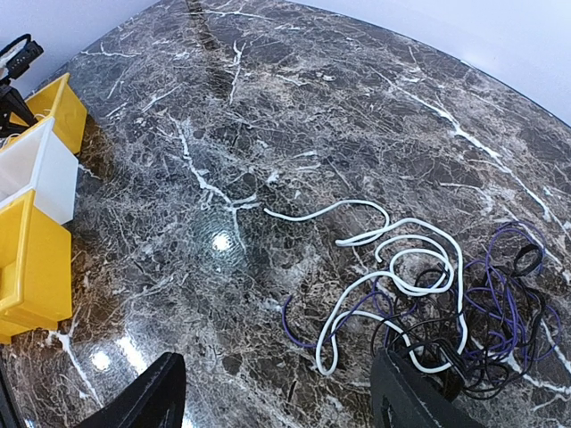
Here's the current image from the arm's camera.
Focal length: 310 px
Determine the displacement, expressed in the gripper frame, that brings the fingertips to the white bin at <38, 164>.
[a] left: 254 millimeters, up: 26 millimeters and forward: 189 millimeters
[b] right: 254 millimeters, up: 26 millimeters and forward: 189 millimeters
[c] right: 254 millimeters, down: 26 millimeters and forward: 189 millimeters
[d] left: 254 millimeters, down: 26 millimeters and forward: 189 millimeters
a
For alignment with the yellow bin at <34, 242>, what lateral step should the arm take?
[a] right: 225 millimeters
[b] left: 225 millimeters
b
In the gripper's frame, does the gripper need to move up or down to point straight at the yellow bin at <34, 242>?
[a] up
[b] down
b
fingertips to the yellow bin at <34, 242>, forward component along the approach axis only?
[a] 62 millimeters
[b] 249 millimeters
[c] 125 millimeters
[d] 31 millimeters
c
